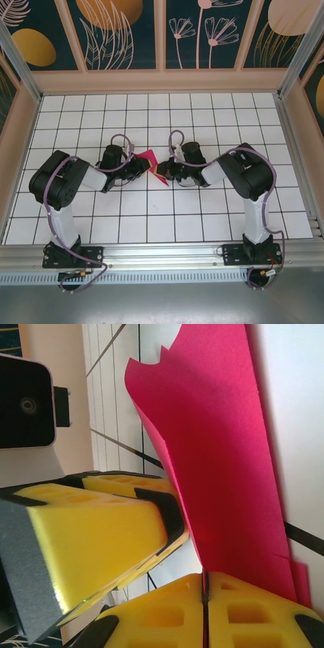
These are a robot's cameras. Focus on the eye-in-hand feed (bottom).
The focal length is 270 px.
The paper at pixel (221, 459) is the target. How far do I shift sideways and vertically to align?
0.5 cm right and 4.0 cm up
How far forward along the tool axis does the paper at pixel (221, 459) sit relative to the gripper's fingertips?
2.0 cm
